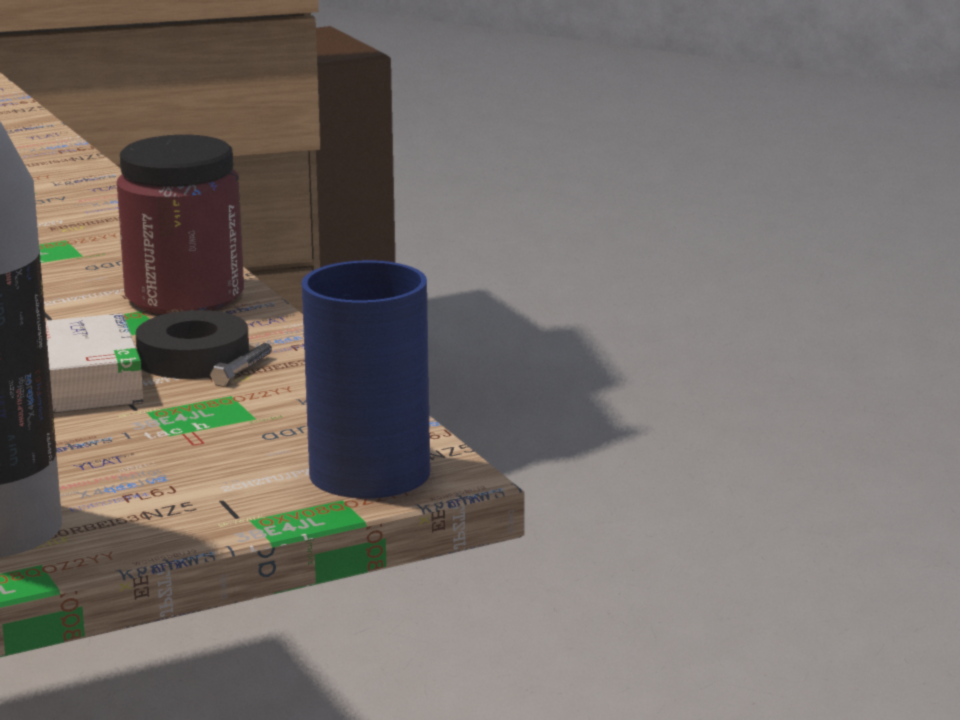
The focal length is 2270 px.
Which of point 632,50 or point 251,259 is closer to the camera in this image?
point 251,259

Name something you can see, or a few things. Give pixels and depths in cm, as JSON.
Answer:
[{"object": "bolt", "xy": [246, 360], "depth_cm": 138.3}]

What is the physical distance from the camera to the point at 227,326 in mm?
1408

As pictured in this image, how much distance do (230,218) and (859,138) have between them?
301.9 cm

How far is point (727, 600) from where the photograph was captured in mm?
2581

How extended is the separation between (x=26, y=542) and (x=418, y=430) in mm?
215

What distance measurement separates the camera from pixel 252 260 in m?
2.659

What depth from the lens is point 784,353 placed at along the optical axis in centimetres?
329.6

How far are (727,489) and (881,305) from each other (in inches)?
28.86

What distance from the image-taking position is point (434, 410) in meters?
3.107

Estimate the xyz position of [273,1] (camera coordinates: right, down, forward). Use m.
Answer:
(-0.223, -0.387, 2.447)

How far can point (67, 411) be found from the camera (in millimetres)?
1332

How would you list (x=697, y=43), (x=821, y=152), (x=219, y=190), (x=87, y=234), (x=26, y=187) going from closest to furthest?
(x=26, y=187)
(x=219, y=190)
(x=87, y=234)
(x=821, y=152)
(x=697, y=43)

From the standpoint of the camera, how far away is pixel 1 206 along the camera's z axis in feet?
3.595

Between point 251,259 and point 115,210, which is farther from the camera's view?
point 251,259

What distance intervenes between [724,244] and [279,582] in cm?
265.0

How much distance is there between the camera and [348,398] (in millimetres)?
1196

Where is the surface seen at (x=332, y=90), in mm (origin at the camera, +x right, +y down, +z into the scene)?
(-189, -345, 2903)
